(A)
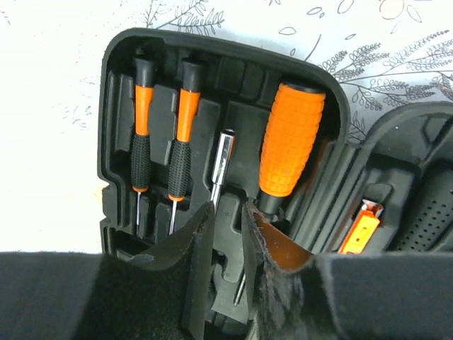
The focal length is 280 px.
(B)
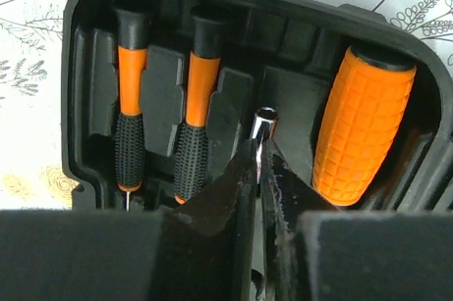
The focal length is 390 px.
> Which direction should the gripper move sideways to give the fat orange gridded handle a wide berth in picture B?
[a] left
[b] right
a
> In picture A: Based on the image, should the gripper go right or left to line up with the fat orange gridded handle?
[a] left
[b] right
b
